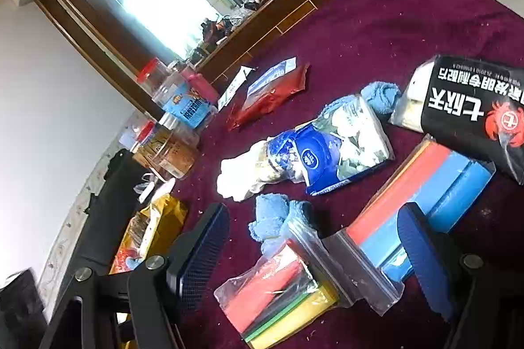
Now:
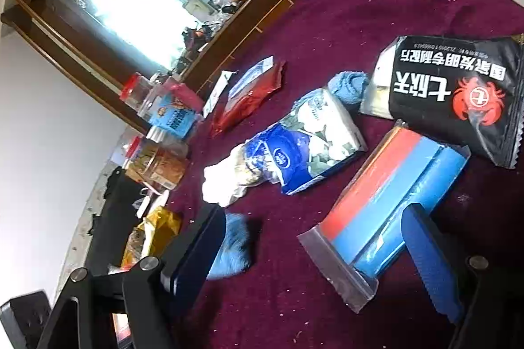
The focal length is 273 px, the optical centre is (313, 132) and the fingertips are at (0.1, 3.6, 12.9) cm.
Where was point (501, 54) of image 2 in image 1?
out of view
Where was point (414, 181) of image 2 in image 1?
[445, 191]
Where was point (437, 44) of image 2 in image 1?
[474, 67]
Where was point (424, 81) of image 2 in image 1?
[459, 100]
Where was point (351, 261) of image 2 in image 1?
[379, 265]
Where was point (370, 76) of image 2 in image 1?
[403, 89]
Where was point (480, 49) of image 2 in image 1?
[514, 77]
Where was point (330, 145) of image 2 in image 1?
[362, 151]
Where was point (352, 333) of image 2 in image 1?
[368, 333]
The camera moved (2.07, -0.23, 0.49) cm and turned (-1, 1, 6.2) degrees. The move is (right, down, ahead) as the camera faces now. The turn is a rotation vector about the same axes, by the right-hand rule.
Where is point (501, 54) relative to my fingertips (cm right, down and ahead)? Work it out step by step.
Same point in image 1: out of view, so can't triangulate
Estimated depth ≈ 11.4 cm
Right of the camera ≈ 9.8 cm
Down from the camera ≈ -4.1 cm
From the fingertips = (right, down, depth) - fingertips = (9.8, -4.1, 11.4) - (0.1, 3.6, 12.9) = (9.7, -7.7, -1.5) cm
Would closing now pinch that exact spot? no
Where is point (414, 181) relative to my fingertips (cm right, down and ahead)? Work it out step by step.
Same point in image 1: (445, 191)
Lens distortion: too large to triangulate
Estimated depth ≈ 12.9 cm
Right of the camera ≈ 5.1 cm
Down from the camera ≈ 2.5 cm
From the fingertips = (right, down, depth) - fingertips = (5.1, 2.5, 12.9) - (0.1, 3.6, 12.9) = (5.0, -1.1, 0.0) cm
Would closing now pinch that exact spot? maybe
